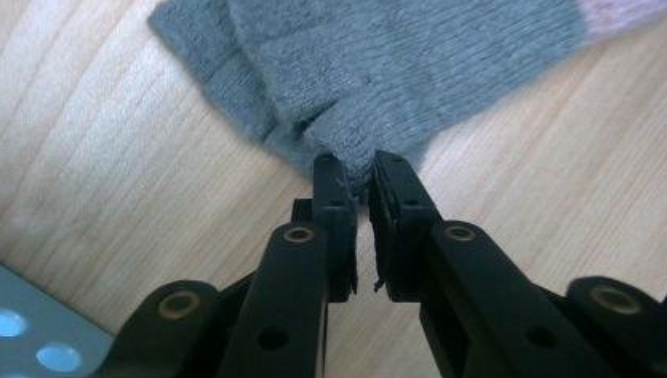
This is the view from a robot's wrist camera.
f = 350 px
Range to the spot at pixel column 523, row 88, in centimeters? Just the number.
12.6
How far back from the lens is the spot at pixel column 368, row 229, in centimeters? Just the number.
10.5
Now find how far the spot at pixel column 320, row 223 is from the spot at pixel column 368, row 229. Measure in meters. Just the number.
0.028
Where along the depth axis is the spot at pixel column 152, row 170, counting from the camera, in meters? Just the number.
0.107
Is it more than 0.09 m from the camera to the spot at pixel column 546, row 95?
yep
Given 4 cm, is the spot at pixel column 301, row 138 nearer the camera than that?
nope
